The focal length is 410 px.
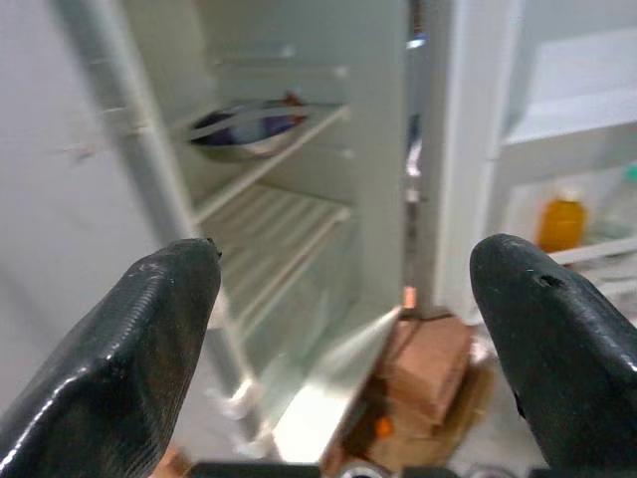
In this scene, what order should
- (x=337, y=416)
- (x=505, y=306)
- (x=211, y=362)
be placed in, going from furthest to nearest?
(x=337, y=416) → (x=211, y=362) → (x=505, y=306)

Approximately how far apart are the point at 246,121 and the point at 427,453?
0.727 m

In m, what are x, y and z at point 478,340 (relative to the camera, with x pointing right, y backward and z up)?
(0.392, -1.011, -0.248)

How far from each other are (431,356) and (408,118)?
0.471 metres

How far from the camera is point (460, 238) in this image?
25.28 inches

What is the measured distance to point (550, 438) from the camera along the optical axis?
0.071 meters

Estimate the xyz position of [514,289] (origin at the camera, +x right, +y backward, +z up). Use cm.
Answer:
(3.9, -8.2, -1.0)

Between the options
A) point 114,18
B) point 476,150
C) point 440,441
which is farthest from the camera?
point 440,441

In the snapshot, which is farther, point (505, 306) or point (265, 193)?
point (265, 193)

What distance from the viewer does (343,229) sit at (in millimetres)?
695

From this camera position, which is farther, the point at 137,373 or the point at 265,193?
the point at 265,193

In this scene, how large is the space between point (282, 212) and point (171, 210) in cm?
44.3

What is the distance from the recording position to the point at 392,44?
538 millimetres

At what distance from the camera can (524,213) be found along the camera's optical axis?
697mm

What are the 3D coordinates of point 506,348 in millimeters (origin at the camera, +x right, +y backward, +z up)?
(39, -85, -23)

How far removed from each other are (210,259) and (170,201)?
0.168 metres

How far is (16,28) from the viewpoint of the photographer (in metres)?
0.196

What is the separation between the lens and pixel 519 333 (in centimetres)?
8.0

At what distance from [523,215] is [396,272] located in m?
0.245

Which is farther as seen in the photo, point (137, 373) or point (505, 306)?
point (505, 306)

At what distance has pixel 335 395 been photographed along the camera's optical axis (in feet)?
2.263

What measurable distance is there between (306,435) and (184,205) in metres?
0.507

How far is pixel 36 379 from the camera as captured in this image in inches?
2.23
